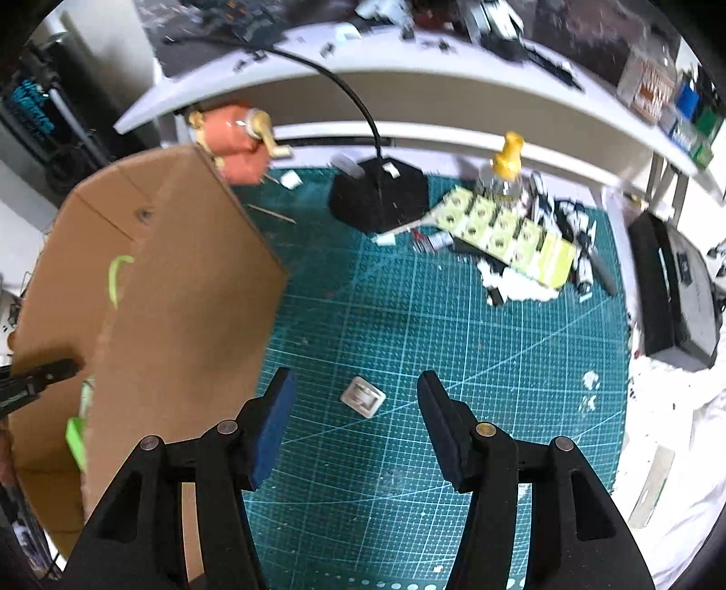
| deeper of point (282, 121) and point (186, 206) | point (282, 121) |
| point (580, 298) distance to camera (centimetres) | 19.6 |
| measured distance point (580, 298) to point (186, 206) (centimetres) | 30.4 |
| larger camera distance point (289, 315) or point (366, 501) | point (289, 315) |
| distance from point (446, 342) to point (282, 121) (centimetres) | 30.4 |
